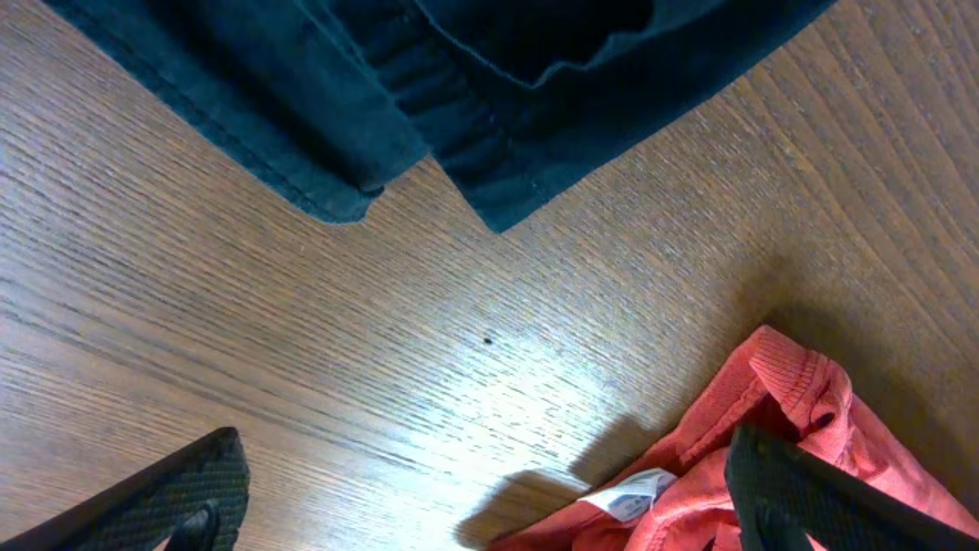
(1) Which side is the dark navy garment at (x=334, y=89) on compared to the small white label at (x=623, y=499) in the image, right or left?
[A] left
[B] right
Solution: A
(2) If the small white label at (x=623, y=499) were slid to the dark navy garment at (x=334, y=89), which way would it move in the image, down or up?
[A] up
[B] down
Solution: A
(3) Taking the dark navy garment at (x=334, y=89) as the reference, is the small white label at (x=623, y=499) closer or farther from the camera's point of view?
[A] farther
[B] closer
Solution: A
